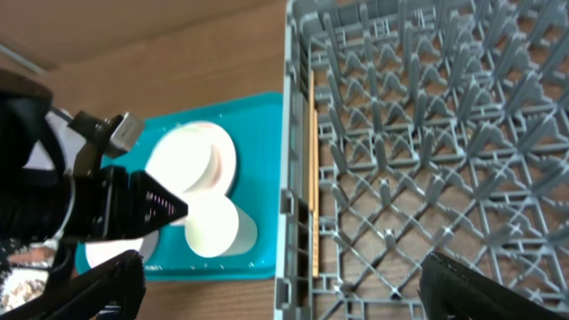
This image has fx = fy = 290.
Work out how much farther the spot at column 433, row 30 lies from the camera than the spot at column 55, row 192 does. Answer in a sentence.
Along the optical axis, the spot at column 433, row 30 lies beyond the spot at column 55, row 192 by 8.3 inches.

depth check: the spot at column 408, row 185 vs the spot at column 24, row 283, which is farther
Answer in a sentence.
When the spot at column 408, row 185 and the spot at column 24, row 283 are compared by camera distance, the farther is the spot at column 24, row 283.

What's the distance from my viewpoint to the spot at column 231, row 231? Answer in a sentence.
From where the picture was taken, the spot at column 231, row 231 is about 13.9 inches away.

